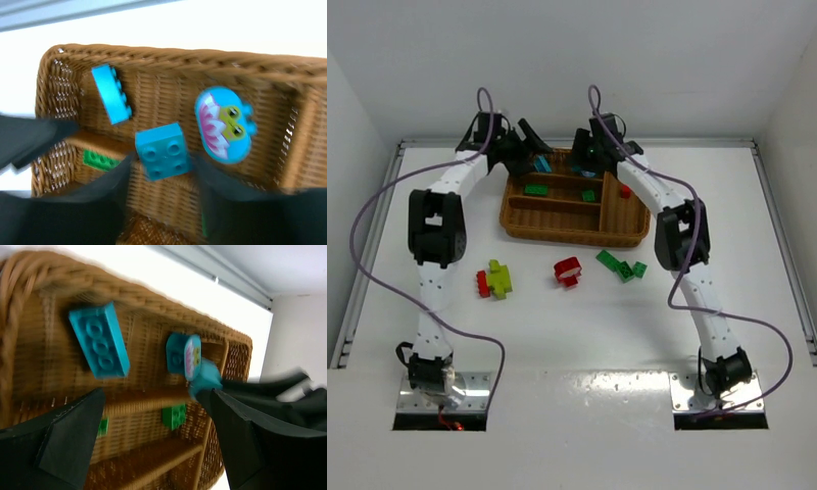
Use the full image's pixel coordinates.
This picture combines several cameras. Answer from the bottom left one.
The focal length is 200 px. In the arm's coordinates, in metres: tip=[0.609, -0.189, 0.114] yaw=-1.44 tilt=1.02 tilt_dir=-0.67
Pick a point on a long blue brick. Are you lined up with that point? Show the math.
Long blue brick: pixel (99, 339)
Going straight down, the gripper lands at: (112, 379)
Error right in the picture: about -0.011 m
Error up in the picture: about 0.037 m
Picture right, in the arm's axes = (cos(yaw), sin(yaw)) = (cos(-1.44), sin(-1.44)) = (0.130, -0.991)
Picture up, in the arm's axes = (-sin(yaw), cos(yaw)) = (0.991, 0.130)
Move = error right * picture right + error up * picture up = -0.011 * (0.130, -0.991) + 0.037 * (0.991, 0.130) = (0.035, 0.016) m
New position = tip + move = (0.609, -0.189) + (0.035, 0.016) = (0.644, -0.173) m
Length of the move = sqrt(0.035^2 + 0.016^2) = 0.038 m
Lined up (within 0.02 m)? 0.038 >= 0.02, so no
